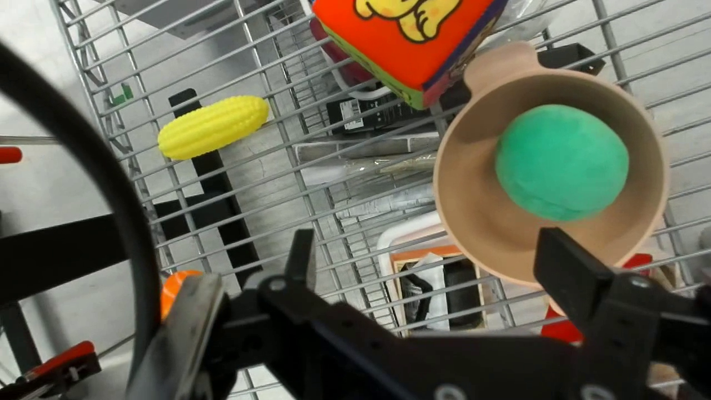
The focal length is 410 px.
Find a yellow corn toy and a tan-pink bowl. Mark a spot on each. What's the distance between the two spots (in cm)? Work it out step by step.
Yellow corn toy: pixel (214, 126), depth: about 29.1 cm
Tan-pink bowl: pixel (477, 216), depth: about 27.5 cm
Offset in the image plane: about 19.4 cm
Depth offset = 29.1 - 27.5 = 1.6 cm
Distance = sqrt(offset in the image plane^2 + depth offset^2) = sqrt(19.4^2 + 1.6^2) = 19.5 cm
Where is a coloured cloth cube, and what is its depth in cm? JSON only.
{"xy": [411, 50], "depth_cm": 20.8}
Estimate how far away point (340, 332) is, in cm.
9.0
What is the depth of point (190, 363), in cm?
8.7
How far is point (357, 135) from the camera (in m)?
0.808
